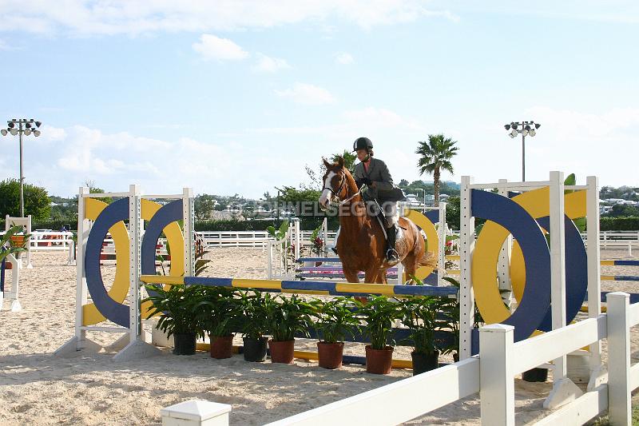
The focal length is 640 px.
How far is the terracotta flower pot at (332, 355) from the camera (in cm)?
588.3
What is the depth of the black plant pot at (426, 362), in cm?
545.7
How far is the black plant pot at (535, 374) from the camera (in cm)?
538.7
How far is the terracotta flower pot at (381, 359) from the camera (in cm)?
568.4
